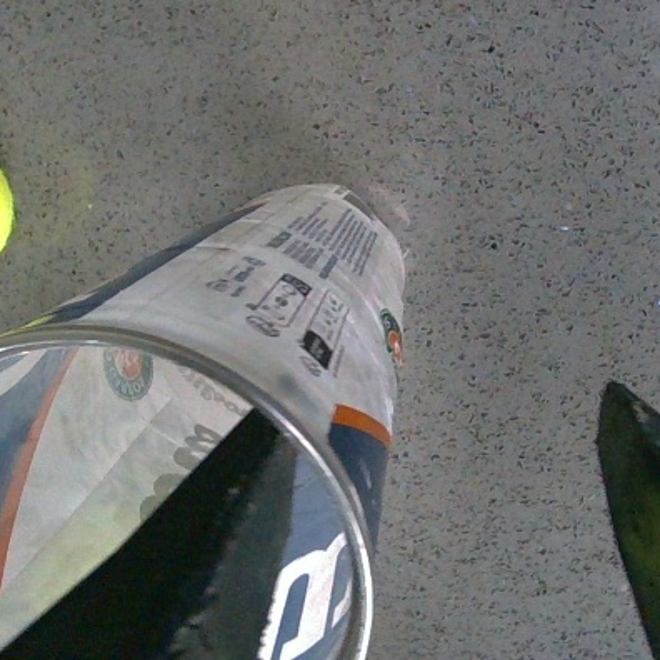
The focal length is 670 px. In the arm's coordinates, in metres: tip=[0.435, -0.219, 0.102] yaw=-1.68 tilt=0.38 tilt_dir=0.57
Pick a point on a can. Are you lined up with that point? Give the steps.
Can: pixel (264, 309)
Spot straight below the gripper: (504, 226)
Gap right in the picture ≈ -0.030 m
Gap up in the picture ≈ 0.013 m (measured in the arm's xy plane; from this camera angle, the point appears below the landing spot)
Picture right, in the arm's axes = (cos(yaw), sin(yaw)) = (cos(-1.68), sin(-1.68)) = (-0.109, -0.994)
Picture up, in the arm's axes = (-sin(yaw), cos(yaw)) = (0.994, -0.109)
Move = gap right * picture right + gap up * picture up = -0.030 * (-0.109, -0.994) + 0.013 * (0.994, -0.109) = (0.016, 0.028) m
Target = tip + move = (0.435, -0.219) + (0.016, 0.028) = (0.451, -0.191) m
Distance to move = sqrt(0.016^2 + 0.028^2) = 0.032 m
Lined up (within 0.02 m)? 0.032 >= 0.02, so no
